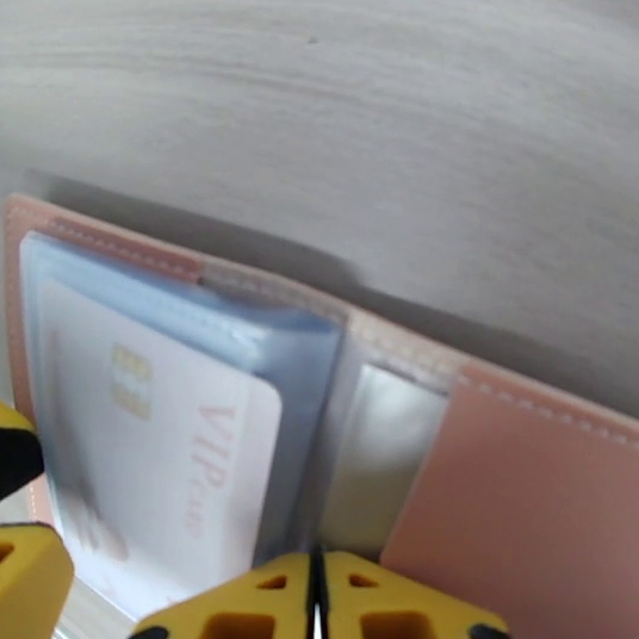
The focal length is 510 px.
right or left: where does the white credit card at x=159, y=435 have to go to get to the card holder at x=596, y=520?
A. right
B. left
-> A
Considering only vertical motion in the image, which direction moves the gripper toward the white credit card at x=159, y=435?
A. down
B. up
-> B
